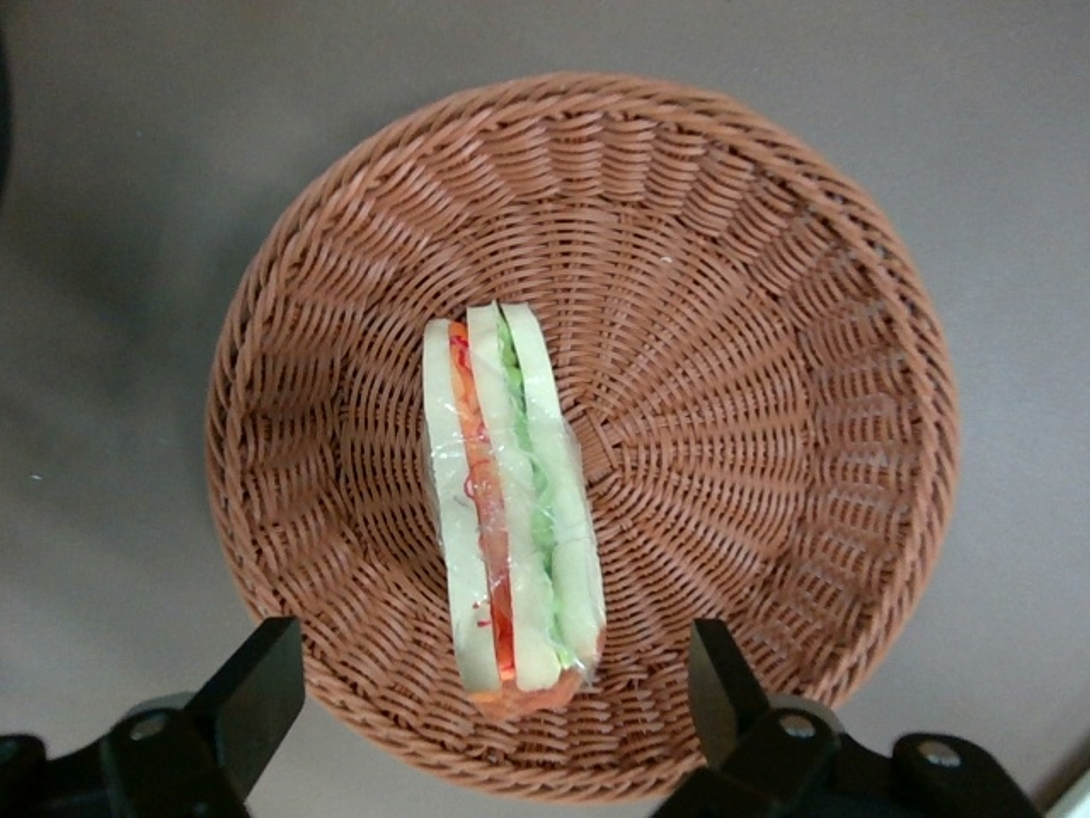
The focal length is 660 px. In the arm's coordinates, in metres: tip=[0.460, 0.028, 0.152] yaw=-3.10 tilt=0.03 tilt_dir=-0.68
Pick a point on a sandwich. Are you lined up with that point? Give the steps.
Sandwich: at (513, 510)
Spot straight below the gripper: (513, 564)
Error right in the image ≈ -0.001 m
Error up in the image ≈ 0.013 m
Image right, in the arm's axes = (cos(yaw), sin(yaw)) = (cos(-3.10), sin(-3.10)) = (-0.999, -0.042)
Image up, in the arm's axes = (-sin(yaw), cos(yaw)) = (0.042, -0.999)
Move = error right × image right + error up × image up = -0.001 × (-0.999, -0.042) + 0.013 × (0.042, -0.999) = (0.002, -0.013) m
Target = tip + move = (0.460, 0.028) + (0.002, -0.013) = (0.462, 0.015) m
Distance to move = √(0.002² + (-0.013)²) = 0.013 m
Lined up (within 0.02 m)? 0.013 < 0.02, so yes
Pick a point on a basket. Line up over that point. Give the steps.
Basket: at (728, 299)
Spot straight below the gripper: (513, 564)
Error right in the image ≈ 0.087 m
Error up in the image ≈ 0.084 m
Image right, in the arm's axes = (cos(yaw), sin(yaw)) = (cos(-3.10), sin(-3.10)) = (-0.999, -0.042)
Image up, in the arm's axes = (-sin(yaw), cos(yaw)) = (0.042, -0.999)
Move = error right × image right + error up × image up = 0.087 × (-0.999, -0.042) + 0.084 × (0.042, -0.999) = (-0.083, -0.088) m
Target = tip + move = (0.460, 0.028) + (-0.083, -0.088) = (0.377, -0.060) m
Distance to move = √((-0.083)² + (-0.088)²) = 0.121 m
Lined up to begin with (within 0.02 m)? 0.121 ≥ 0.02, so no
